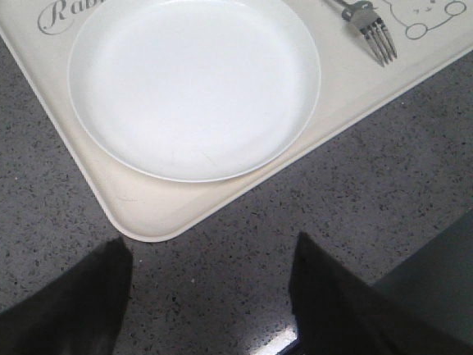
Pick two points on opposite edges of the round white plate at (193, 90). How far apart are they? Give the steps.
True size: about 18.1 cm
Opposite edges: (70, 91), (318, 91)
Apparent size = 318 - 70 = 248 px
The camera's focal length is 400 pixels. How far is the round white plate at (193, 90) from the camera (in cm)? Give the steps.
Depth = focal length * true size / apparent size = 400 * 18.1 / 248 = 29.2 cm
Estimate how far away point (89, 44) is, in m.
0.311
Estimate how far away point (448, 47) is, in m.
0.333
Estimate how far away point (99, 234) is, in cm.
26.9
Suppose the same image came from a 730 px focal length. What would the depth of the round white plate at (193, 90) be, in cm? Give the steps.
Depth = focal length * true size / apparent size = 730 * 18.1 / 248 = 53.3 cm
